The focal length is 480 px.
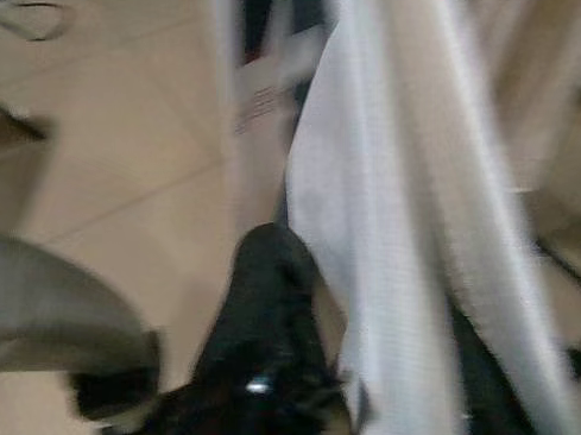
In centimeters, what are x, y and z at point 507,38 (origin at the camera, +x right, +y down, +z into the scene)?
(27.2, -22.4, 59.1)

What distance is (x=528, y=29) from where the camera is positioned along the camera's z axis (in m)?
0.575

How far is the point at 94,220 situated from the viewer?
92.4cm

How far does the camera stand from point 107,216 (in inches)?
36.56

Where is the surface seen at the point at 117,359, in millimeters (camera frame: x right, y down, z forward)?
(-161, 131, 445)

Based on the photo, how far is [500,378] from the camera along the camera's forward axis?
0.067 meters

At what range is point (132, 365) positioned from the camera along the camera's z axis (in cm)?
46.9

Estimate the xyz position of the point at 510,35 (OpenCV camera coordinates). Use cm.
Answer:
(27.3, -22.7, 58.6)

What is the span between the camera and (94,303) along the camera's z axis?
406 millimetres

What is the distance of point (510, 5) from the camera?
554mm

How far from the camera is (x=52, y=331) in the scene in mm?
362

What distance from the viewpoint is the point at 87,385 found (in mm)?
458
